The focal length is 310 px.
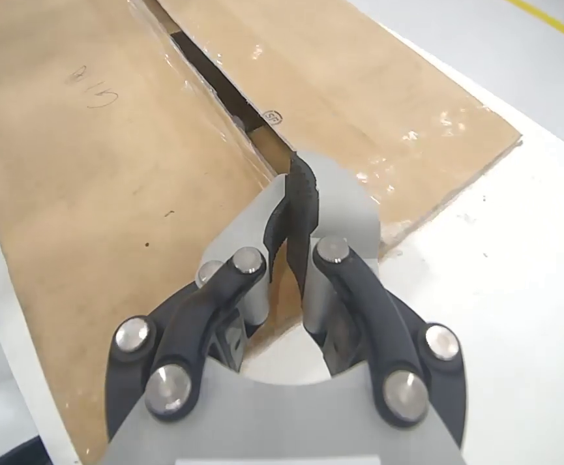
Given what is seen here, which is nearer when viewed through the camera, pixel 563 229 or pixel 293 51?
pixel 293 51

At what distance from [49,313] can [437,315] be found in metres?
0.278

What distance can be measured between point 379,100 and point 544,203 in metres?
0.295

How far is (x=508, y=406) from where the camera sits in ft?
0.848

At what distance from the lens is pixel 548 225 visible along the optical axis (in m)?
0.315

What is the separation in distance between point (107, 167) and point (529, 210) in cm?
38.9

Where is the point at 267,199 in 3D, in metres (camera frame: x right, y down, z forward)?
(-0.006, -0.011, 0.111)

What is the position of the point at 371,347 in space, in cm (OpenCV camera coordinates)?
(1.8, 2.4, 6.9)

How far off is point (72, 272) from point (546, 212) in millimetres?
417

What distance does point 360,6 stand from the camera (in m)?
1.420

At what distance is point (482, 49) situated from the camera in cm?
130.9

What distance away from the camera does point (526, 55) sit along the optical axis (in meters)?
1.307

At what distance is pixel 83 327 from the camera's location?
125 mm

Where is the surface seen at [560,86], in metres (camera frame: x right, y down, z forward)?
(1.259, -0.641, 1.233)

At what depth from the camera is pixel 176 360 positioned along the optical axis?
0.067m

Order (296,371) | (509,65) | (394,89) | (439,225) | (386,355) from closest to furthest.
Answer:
(386,355) → (394,89) → (296,371) → (439,225) → (509,65)

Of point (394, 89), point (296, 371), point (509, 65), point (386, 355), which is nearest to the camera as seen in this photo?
point (386, 355)

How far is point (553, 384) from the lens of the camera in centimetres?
26.4

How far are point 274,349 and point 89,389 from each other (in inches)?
6.78

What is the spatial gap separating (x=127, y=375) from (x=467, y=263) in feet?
1.018

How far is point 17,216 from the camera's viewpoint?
13.9 cm

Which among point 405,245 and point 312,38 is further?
point 405,245

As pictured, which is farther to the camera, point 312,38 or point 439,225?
point 439,225
